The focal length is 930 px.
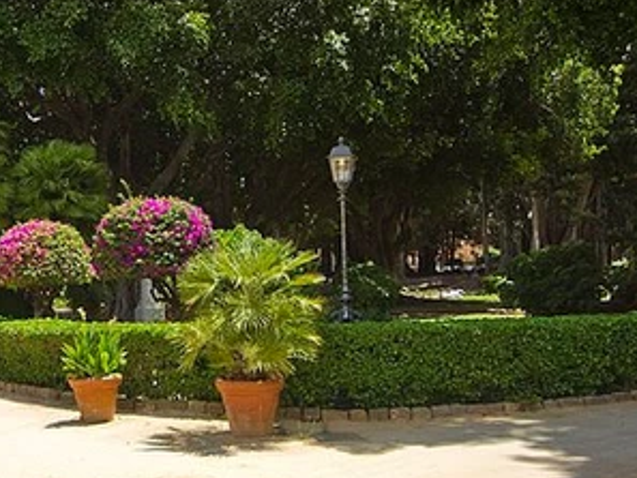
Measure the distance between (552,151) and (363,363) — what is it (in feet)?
58.9

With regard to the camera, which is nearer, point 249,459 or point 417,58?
point 249,459

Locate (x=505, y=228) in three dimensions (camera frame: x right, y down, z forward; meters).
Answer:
(8.81, -0.57, 46.94)

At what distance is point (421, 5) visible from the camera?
17.7 metres

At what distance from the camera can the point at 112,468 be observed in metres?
8.55

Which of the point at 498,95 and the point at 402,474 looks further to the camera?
the point at 498,95

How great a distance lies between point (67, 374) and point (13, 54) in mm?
10646

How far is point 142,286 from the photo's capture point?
1808 cm

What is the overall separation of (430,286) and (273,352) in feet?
138

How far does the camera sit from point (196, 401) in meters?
11.8

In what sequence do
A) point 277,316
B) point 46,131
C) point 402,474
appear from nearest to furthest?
point 402,474 < point 277,316 < point 46,131

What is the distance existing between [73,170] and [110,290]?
4027mm

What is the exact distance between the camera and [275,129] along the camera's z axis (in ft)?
70.3

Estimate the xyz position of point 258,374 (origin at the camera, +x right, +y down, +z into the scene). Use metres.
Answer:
(-0.66, 1.45, 10.17)

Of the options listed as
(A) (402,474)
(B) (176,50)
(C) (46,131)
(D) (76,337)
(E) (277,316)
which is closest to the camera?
(A) (402,474)

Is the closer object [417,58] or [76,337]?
[76,337]

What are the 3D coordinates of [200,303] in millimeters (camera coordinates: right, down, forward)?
(-1304, 706, 10243)

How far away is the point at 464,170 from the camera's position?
27.9 m

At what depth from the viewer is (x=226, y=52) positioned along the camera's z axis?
70.3 ft

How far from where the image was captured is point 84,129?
23.3m

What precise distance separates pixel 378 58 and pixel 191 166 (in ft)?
25.4

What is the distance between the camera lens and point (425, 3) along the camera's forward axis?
53.8 feet

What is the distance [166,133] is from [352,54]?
7.29 metres
